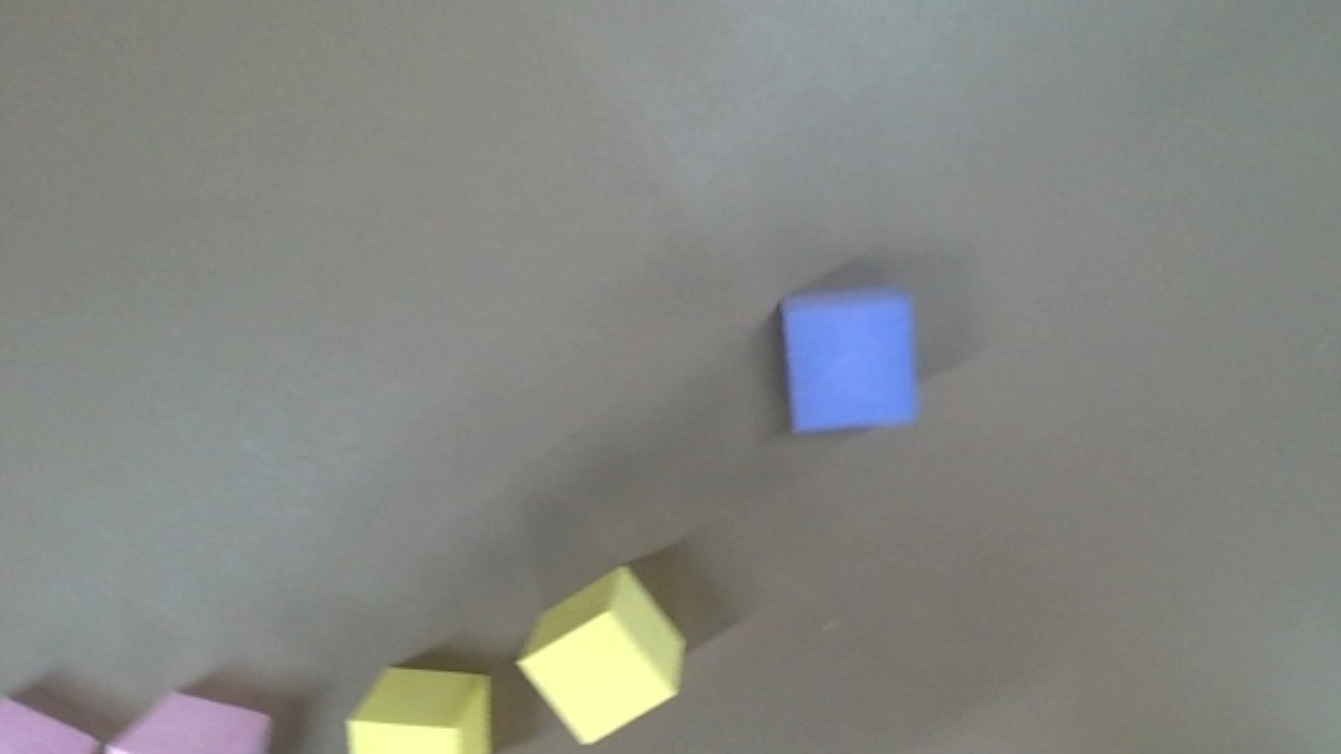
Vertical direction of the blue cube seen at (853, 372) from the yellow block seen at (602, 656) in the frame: up
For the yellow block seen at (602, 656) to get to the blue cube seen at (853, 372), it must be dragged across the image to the right.
